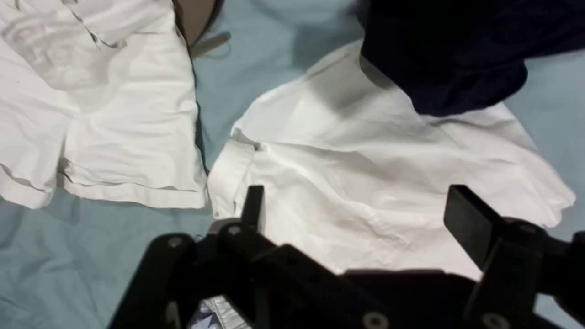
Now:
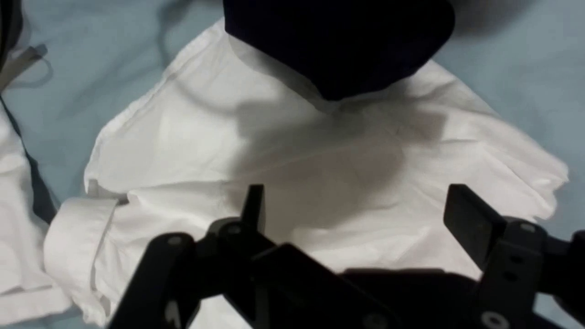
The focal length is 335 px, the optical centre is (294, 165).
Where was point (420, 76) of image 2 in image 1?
[489, 111]
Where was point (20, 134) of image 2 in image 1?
[196, 87]
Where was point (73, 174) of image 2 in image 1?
[225, 122]
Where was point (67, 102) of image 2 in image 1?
[235, 73]
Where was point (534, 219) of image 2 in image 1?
[543, 228]
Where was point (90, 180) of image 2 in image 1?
[236, 128]
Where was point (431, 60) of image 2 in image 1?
[501, 102]
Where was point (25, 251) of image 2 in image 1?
[186, 166]
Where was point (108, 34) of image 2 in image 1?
[275, 33]
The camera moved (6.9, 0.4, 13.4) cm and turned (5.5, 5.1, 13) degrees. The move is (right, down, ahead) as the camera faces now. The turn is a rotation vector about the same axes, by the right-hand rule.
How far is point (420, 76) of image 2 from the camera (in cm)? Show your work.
In image 1: (489, 111)
Lens distortion: small
Corrected for the turn = (489, 111) rotated by (-5.5, -5.1, -13) degrees = (436, 108)
Disparity in y = 108 − 76 = 32 px
Pixels from centre = 108 − 165 = -57 px
Depth = (focal length × move down − pixels from centre × move ahead) / disparity = (335 × 0.4 − (-57) × 13.4) / 32 = (134 − (-763.8)) / 32 = 897.8 / 32 = 28.1 cm
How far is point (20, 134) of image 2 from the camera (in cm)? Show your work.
In image 1: (196, 87)
Lens distortion: small
Corrected for the turn = (196, 87) rotated by (-5.5, -5.1, -13) degrees = (153, 146)
Disparity in x = 153 − 20 = 133 px
Pixels from centre = 153 − 294 = -141 px
Depth = (focal length × move right − pixels from centre × move ahead) / disparity = (335 × 6.9 − (-141) × 13.4) / 133 = (2311.5 − (-1889.4)) / 133 = 4200.9 / 133 = 31.6 cm
